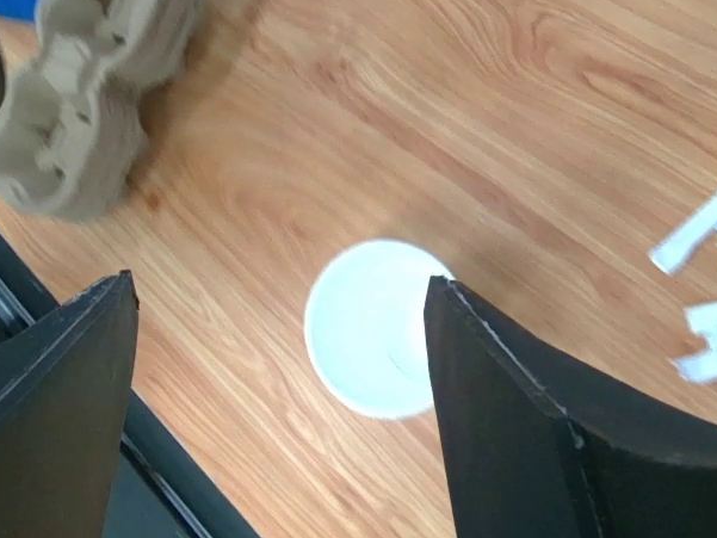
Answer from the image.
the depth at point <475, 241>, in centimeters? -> Approximately 48.1cm.
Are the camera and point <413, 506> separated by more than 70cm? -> No.
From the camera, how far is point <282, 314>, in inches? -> Roughly 20.7in from the viewpoint.
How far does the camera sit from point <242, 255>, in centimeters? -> It's about 54.1cm away.
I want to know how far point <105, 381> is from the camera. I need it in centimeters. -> Its depth is about 11.8cm.
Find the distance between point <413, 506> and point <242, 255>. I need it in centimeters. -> It's about 19.8cm.
